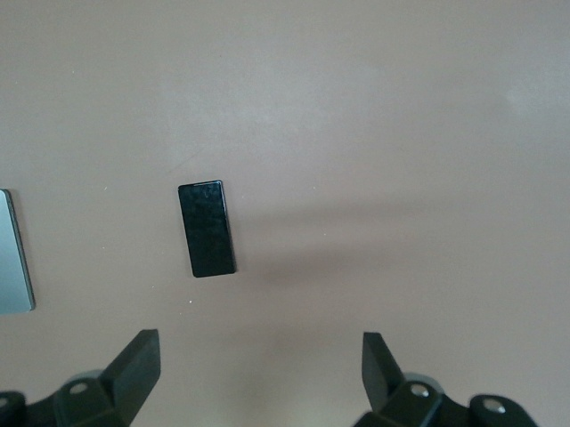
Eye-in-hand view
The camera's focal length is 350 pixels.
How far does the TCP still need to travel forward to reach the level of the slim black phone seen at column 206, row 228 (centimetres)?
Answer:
Around 40.5 cm to go.
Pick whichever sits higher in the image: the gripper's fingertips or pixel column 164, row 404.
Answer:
The gripper's fingertips are higher in the image.
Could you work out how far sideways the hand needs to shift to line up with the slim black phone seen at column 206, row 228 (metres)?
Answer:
Around 0.118 m left.
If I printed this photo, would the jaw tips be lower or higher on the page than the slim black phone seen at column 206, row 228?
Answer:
In the photo, the jaw tips appear lower than the slim black phone seen at column 206, row 228.
